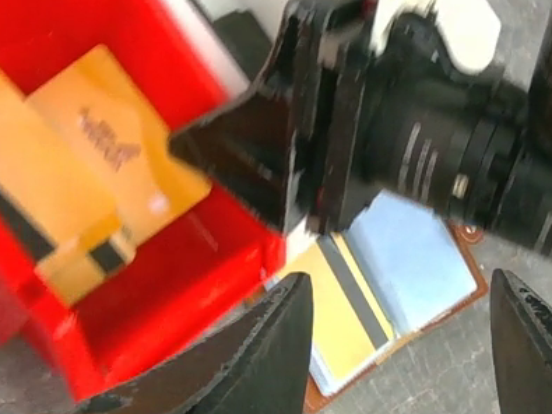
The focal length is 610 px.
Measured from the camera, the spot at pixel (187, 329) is 0.28 metres away.
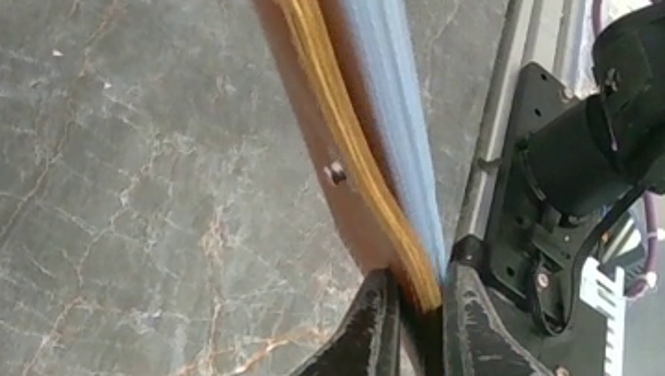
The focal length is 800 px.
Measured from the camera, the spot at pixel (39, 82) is 0.35 metres away.
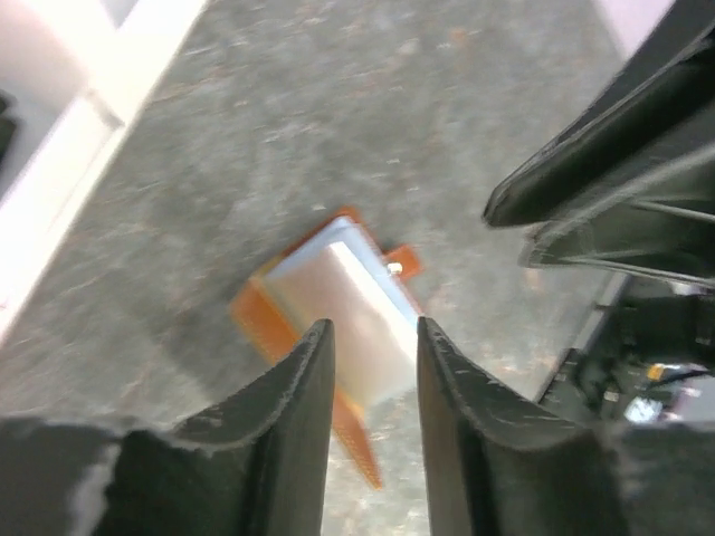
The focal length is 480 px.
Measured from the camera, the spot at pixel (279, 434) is 0.07 metres away.
